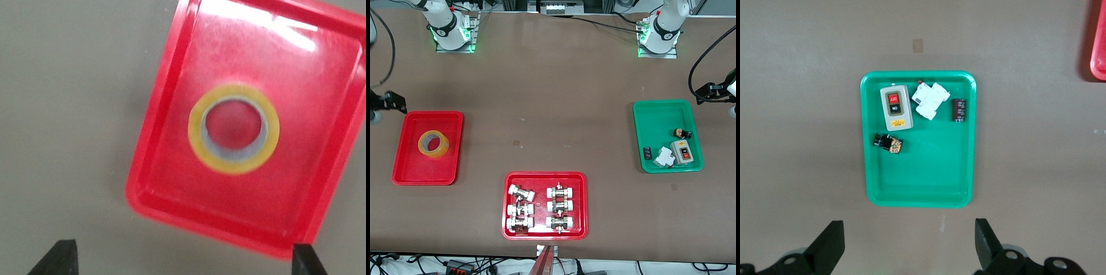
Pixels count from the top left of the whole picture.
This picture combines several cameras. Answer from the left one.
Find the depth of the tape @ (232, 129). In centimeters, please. 49.5 cm
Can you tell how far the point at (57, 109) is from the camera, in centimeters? 52.1 cm
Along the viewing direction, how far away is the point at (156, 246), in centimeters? 55.0 cm
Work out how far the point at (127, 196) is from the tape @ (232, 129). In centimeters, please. 16.8 cm
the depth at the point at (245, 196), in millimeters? 516 mm
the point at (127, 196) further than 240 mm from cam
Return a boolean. true
